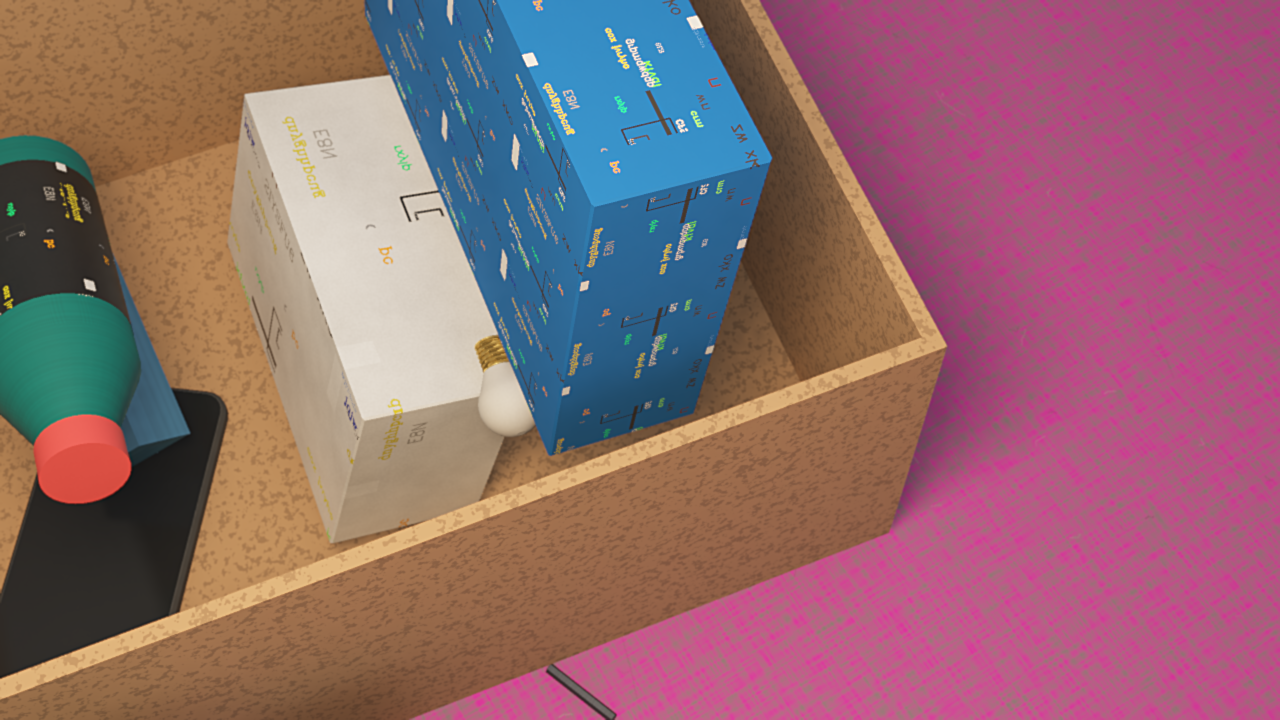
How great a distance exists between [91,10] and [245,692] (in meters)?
0.295

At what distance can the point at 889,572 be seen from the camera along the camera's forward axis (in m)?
0.730

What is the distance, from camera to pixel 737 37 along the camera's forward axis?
2.213 feet

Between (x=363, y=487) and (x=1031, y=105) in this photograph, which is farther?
(x=1031, y=105)

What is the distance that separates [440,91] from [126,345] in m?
0.143

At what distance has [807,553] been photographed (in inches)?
28.31

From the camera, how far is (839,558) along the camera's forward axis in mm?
733

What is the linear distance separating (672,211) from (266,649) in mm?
205

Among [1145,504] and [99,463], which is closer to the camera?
[99,463]

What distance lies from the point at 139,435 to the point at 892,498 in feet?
0.991

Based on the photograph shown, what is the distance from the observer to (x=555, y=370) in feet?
1.920

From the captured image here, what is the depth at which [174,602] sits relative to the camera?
0.717 m

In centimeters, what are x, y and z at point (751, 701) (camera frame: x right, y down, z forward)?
(4.5, 13.7, 70.6)

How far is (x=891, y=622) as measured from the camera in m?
0.720

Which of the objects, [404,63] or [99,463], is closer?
[99,463]

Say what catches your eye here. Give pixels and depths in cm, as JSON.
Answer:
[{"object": "bottle", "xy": [62, 322], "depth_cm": 60.5}, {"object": "bulb", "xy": [501, 392], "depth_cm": 63.8}]

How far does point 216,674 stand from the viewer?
0.585 m

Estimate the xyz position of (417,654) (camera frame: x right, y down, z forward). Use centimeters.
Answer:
(-8.2, 10.8, 64.3)
